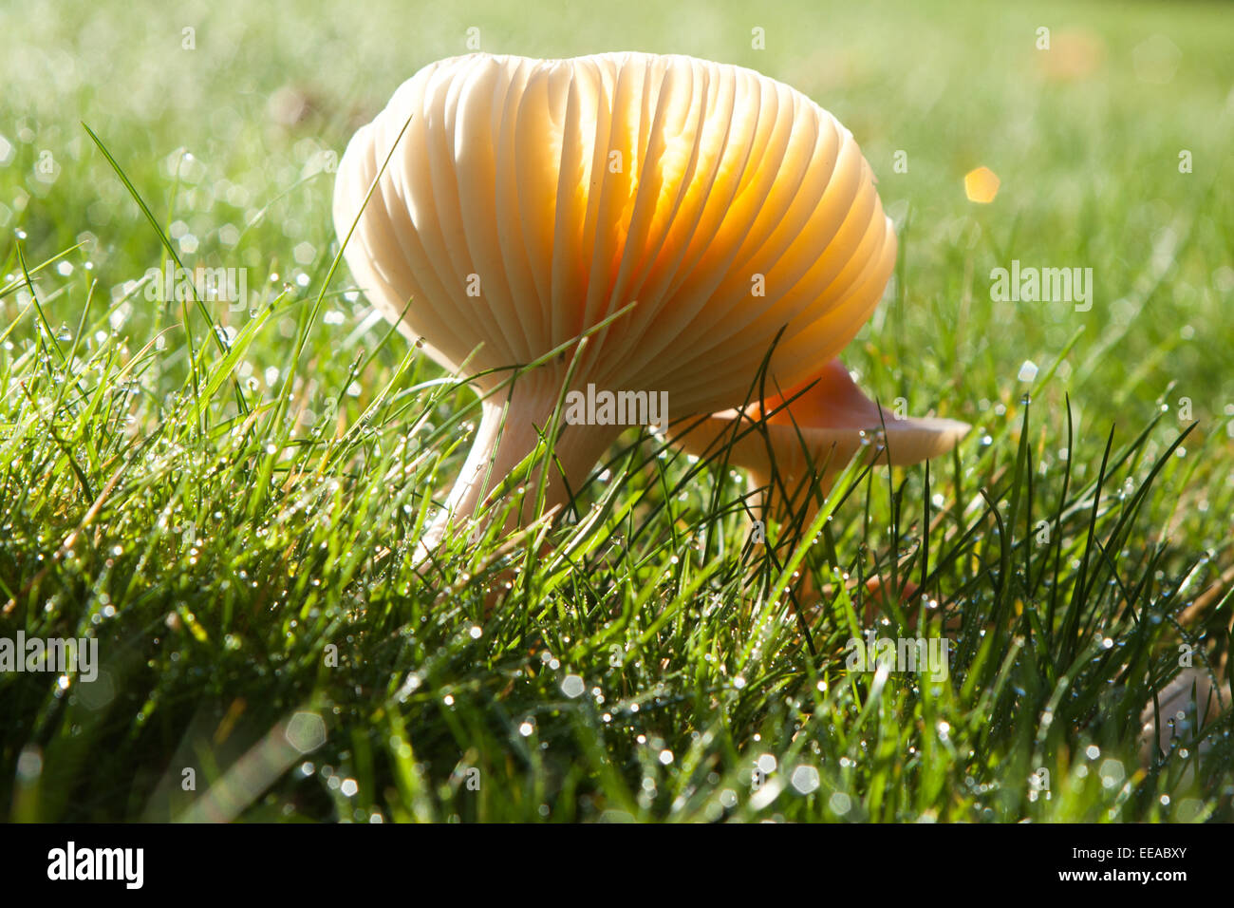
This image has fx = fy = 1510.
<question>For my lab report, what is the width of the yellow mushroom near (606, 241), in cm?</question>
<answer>5.5 cm.</answer>
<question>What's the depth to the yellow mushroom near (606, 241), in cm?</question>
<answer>14.9 cm.</answer>
